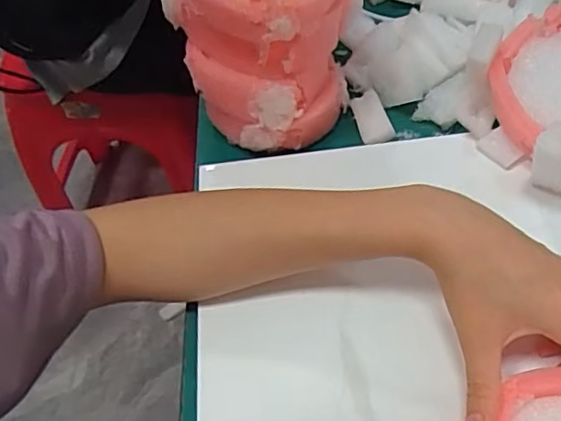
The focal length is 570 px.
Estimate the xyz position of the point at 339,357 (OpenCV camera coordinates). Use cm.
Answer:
(3.4, 8.1, 32.2)

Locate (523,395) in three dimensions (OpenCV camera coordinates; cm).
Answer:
(12.1, 9.2, 27.4)

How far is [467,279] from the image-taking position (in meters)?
0.268

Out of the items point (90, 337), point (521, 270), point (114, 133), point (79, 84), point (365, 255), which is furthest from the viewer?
point (90, 337)

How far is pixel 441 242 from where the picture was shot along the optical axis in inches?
10.60

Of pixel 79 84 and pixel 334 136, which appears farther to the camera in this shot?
pixel 79 84

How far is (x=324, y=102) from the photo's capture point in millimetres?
410

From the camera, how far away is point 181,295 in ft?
1.110

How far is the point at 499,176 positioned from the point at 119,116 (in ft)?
2.251

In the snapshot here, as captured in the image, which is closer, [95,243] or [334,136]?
[95,243]

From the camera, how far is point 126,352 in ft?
3.769

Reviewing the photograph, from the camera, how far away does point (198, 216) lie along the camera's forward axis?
331 mm

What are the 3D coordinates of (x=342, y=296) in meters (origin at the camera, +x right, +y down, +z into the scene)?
(0.038, 0.051, 0.342)

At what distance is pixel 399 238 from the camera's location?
0.280 meters

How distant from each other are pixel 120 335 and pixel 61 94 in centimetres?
50.7

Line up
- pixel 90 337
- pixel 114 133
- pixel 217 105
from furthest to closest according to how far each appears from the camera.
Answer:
pixel 90 337 → pixel 114 133 → pixel 217 105

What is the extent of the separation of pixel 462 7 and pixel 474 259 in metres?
0.267

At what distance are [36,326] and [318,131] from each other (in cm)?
21.4

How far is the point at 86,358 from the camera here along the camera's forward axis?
1.163m

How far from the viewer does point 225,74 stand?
1.276ft

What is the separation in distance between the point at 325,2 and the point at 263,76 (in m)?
0.064

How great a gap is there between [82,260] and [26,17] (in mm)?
514
